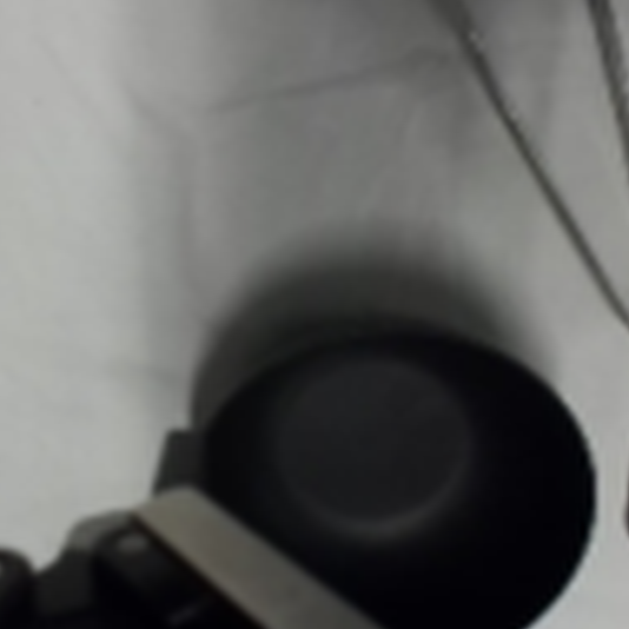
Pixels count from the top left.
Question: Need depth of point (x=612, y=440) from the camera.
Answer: Roughly 40.0 centimetres.

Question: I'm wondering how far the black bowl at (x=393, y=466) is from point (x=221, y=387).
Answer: Roughly 9.3 centimetres.

